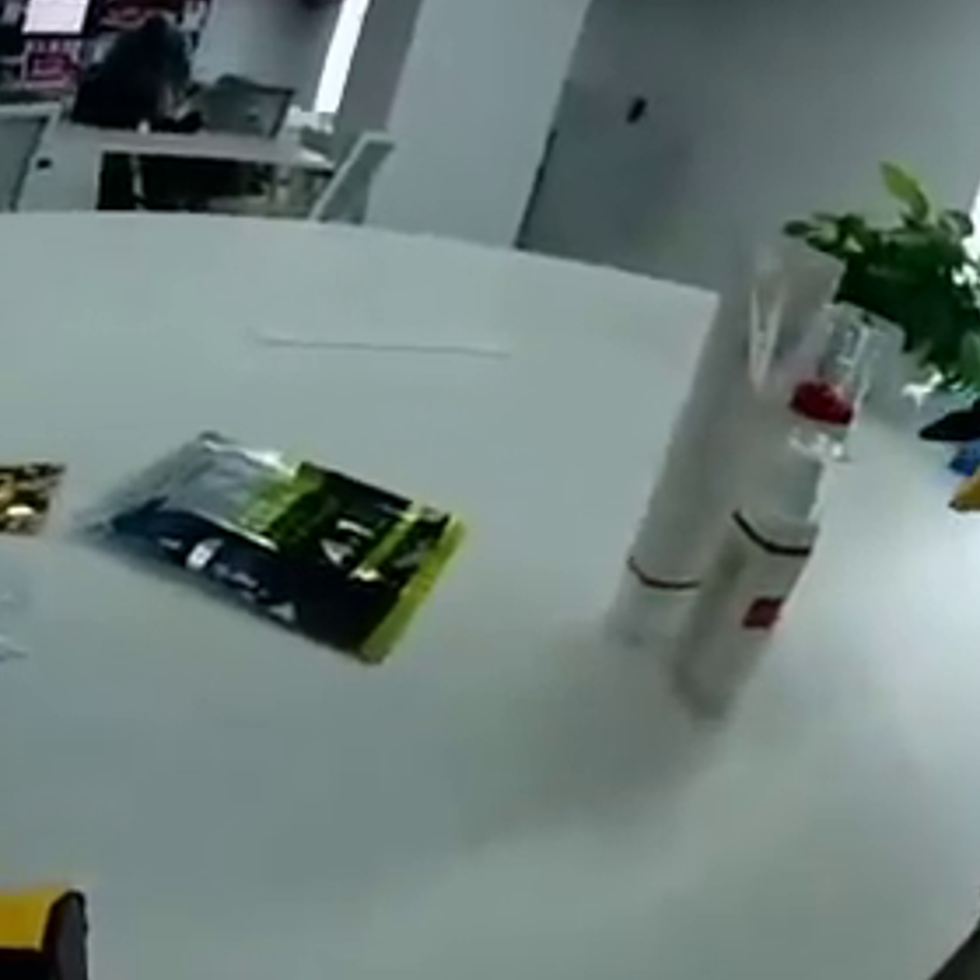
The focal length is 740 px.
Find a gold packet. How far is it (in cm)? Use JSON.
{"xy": [8, 498], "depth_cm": 28.2}
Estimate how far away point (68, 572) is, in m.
0.261
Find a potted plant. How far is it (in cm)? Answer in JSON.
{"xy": [918, 278], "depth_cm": 90.7}
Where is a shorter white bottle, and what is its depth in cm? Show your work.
Location: (771, 533)
Edge pixels: (726, 533), (803, 567)
Apparent size = sqrt((803 - 726)^2 + (567 - 533)^2) = 84 px
Physical size: about 3.2 cm
Distance = focal length * physical size / apparent size = 740 * 3.2 / 84 = 28.2 cm
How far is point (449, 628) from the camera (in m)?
0.307
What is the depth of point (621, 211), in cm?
329.4
